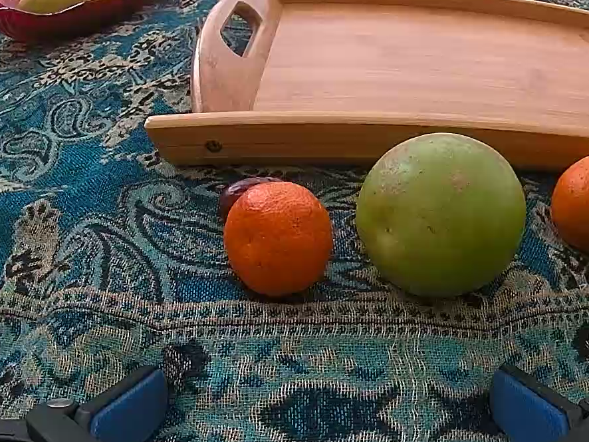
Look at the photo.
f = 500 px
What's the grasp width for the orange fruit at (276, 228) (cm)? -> About 3.6 cm.
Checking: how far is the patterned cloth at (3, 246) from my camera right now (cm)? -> About 18.5 cm.
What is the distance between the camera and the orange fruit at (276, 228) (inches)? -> About 6.2 in.
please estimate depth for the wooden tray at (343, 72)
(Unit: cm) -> About 28.8 cm.
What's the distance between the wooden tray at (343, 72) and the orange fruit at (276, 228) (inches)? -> About 6.6 in.
